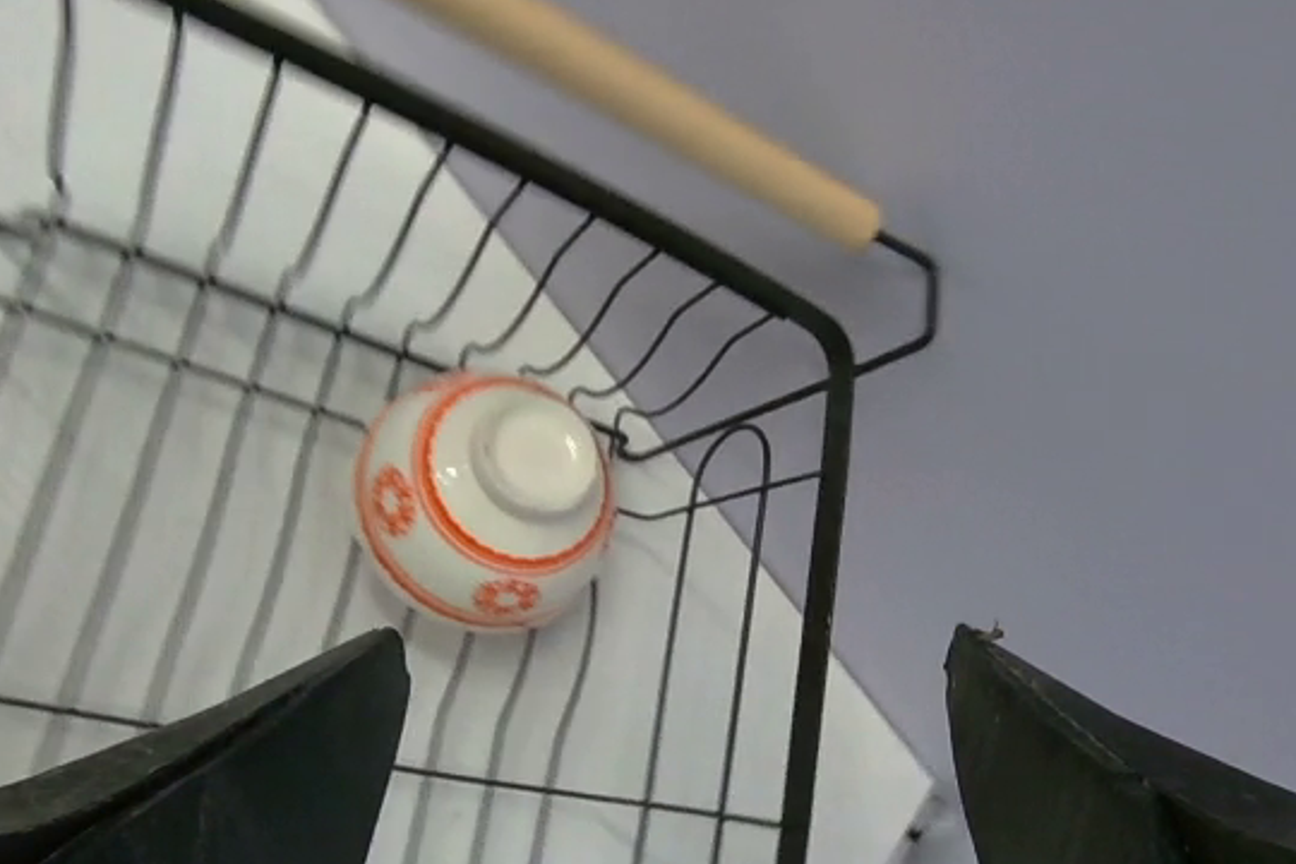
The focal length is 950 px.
Q: How much jaw opening does the orange-and-white bowl located at (486, 507) require in millimetres? Roughly is fine. Say it as you would aloud.
A: One hundred millimetres.
Q: camera to the dish rack located at (202, 234) distance pls
I need it in millimetres. Roughly is fine. Say it as you would aloud.
A: Three hundred eighty-seven millimetres.
